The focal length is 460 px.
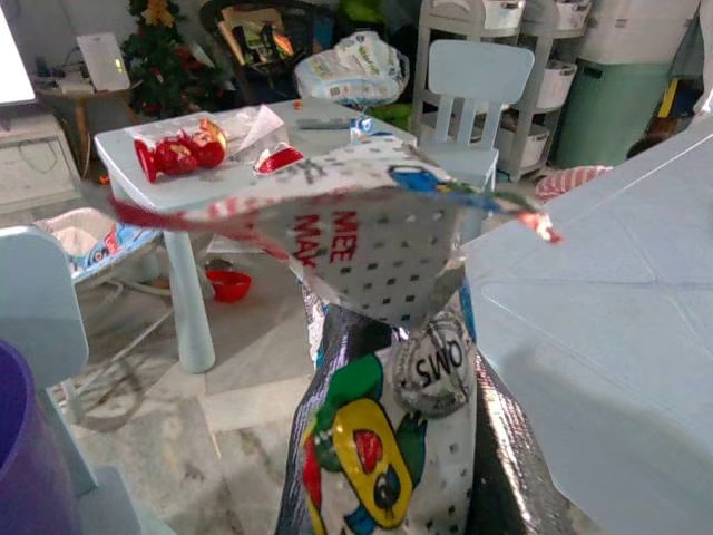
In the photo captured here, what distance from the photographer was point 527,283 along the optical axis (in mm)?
253

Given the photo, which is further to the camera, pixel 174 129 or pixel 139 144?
pixel 174 129

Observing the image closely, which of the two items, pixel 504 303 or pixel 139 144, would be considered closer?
pixel 504 303

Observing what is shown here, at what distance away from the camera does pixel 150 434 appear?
40.16 inches

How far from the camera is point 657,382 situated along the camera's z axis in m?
0.198

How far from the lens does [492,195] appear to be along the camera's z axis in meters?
0.067

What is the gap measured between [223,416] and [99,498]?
0.459 metres

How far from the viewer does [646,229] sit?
1.049ft

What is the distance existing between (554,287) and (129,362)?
1.192 meters

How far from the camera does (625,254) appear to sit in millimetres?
287

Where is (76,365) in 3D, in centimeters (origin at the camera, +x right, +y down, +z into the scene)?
(-35.5, 12.7, 56.6)

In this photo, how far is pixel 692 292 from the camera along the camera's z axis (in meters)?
0.256

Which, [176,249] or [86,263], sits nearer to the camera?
[176,249]

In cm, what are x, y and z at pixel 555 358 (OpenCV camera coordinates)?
(9.1, 4.3, 20.7)

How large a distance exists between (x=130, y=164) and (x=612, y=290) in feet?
3.532

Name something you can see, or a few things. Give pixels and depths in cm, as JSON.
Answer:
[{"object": "colourful foil snack wrapper", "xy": [390, 334], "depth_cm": 6.7}]

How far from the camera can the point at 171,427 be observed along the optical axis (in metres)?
1.035
